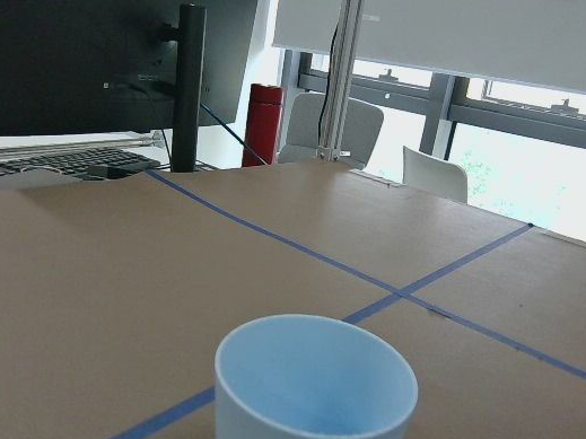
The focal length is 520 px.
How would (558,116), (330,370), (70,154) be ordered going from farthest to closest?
(558,116) → (70,154) → (330,370)

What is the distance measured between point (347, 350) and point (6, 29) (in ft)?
1.95

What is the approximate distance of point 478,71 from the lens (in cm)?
194.7

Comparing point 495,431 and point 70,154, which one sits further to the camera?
point 70,154

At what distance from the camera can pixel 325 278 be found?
48.2cm

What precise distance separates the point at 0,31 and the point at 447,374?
0.61 meters

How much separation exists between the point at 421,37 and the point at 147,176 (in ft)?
5.43

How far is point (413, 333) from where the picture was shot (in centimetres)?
40.9

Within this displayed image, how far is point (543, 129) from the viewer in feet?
6.76

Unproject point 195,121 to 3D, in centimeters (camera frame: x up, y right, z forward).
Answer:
(15.4, -15.2, 82.1)

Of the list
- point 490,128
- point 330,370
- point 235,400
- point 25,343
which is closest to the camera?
point 235,400

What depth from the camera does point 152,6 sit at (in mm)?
779

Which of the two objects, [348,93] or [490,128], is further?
[490,128]

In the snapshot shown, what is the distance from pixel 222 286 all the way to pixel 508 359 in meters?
0.23

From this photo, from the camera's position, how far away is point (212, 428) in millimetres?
282

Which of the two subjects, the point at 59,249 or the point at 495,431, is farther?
the point at 59,249

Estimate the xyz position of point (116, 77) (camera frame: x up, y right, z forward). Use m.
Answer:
(0.208, -0.257, 0.770)

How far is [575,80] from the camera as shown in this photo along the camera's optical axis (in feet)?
5.80

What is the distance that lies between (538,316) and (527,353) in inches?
3.18

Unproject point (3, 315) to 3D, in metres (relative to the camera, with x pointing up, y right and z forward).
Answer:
(-0.063, -0.190, 0.355)

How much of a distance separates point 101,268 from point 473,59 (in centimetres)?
185.2

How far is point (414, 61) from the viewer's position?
2.08 metres

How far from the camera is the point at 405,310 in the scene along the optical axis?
17.43 inches
